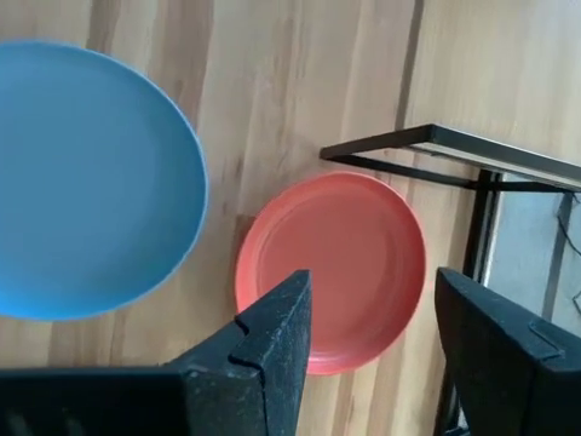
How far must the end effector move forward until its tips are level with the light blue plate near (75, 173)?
20.4 cm
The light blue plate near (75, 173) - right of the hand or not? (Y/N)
N
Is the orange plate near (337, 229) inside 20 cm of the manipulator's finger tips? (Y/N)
N
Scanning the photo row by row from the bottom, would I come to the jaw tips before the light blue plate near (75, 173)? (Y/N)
Y
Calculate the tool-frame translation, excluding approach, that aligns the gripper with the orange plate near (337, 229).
1.4 cm to the left / 9.4 cm down
